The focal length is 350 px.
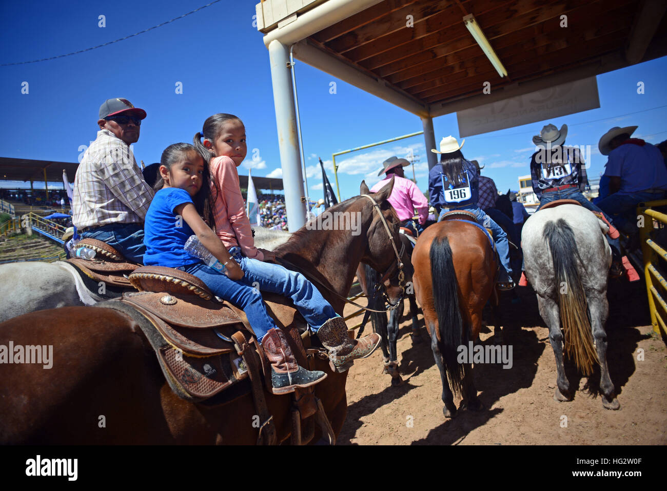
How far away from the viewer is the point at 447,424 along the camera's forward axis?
3805 millimetres

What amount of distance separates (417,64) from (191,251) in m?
6.94

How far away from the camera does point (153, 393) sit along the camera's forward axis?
1612 millimetres

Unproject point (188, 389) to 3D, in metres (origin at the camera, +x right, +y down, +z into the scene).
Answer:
(-0.67, 0.66, 1.62)

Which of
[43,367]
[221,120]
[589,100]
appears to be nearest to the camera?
[43,367]

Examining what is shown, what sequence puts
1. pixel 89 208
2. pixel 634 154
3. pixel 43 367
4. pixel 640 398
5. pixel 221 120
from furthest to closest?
pixel 634 154, pixel 640 398, pixel 89 208, pixel 221 120, pixel 43 367

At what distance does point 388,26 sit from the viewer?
18.7 feet

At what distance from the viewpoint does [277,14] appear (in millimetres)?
5172

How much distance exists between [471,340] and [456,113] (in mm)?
7600

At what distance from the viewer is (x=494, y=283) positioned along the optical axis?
15.4 feet

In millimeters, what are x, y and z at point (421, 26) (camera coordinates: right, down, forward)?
(1472, -3657, 5863)

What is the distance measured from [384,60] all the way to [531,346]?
5797 millimetres

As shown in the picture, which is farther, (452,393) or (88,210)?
(452,393)

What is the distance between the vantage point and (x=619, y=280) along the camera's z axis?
18.3 ft

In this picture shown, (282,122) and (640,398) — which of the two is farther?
(282,122)

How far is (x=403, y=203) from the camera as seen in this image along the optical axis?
573 centimetres

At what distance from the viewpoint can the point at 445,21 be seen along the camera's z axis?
5770 millimetres

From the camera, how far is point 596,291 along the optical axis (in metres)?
3.84

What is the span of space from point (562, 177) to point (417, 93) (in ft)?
16.8

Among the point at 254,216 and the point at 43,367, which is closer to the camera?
the point at 43,367

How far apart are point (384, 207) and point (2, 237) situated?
24.1 m

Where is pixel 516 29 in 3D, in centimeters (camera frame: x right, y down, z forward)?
(321, -378, 612)

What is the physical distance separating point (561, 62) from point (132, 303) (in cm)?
962
